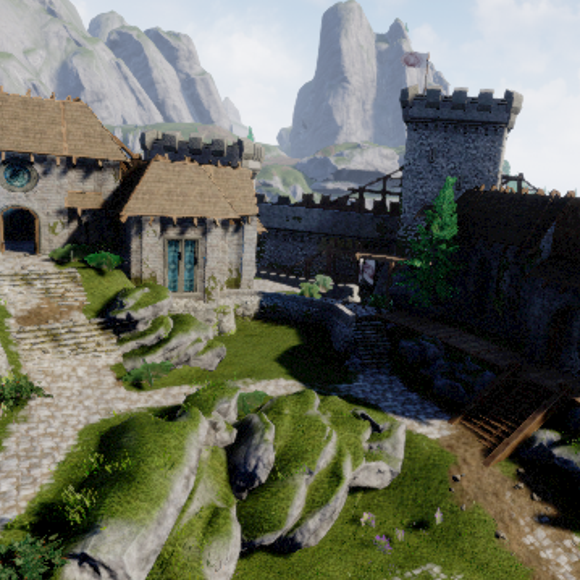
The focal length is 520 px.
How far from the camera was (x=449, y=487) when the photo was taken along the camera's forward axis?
2042 centimetres

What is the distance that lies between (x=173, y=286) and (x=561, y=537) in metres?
25.3

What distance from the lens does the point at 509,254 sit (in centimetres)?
3156

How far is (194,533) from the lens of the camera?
1735 centimetres

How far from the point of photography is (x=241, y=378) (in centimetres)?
2782

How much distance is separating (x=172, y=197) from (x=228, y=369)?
36.8 feet

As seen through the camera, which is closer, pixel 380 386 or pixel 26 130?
pixel 380 386

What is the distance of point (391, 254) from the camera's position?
54808 millimetres

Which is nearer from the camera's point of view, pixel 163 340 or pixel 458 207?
pixel 163 340

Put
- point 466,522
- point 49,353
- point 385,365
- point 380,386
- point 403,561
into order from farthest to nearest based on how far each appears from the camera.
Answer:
point 385,365, point 380,386, point 49,353, point 466,522, point 403,561

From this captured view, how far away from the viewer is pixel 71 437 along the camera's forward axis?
20.3m

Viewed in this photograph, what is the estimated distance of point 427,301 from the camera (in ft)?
114

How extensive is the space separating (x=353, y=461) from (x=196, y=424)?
20.9 feet

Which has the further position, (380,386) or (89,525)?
(380,386)

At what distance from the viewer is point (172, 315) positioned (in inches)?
1202

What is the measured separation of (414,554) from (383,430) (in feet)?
18.2

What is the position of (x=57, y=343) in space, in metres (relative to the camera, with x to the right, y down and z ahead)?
(-10.81, 2.52, 26.48)

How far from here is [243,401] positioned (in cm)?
2366

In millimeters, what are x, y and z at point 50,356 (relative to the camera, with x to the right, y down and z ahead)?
(-10827, 3054, 25843)

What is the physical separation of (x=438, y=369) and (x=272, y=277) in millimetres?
23348

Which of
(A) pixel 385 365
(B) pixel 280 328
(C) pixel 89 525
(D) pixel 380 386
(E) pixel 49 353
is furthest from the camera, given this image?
(B) pixel 280 328

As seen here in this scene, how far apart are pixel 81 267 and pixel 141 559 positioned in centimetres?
2090

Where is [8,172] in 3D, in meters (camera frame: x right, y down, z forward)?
(-15.66, -6.74, 31.85)
